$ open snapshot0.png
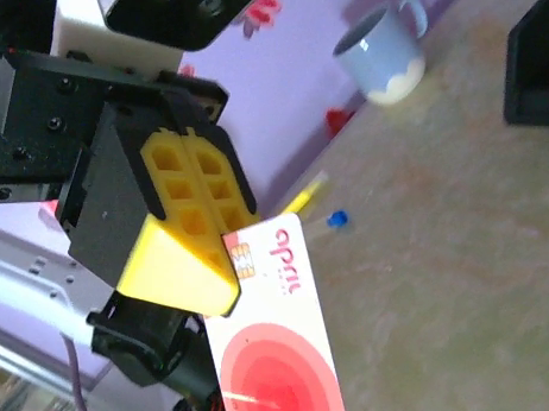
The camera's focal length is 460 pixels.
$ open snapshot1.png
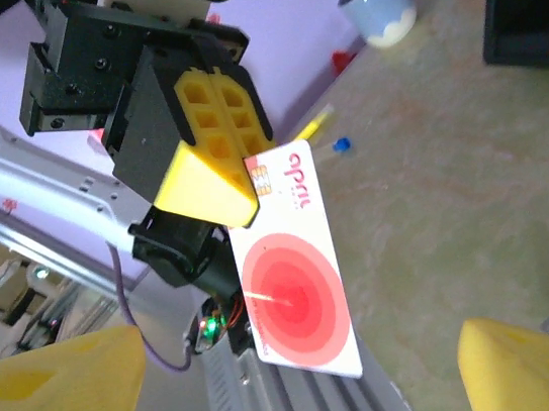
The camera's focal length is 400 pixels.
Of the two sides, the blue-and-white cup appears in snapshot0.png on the right.
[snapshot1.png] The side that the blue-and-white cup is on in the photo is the right.
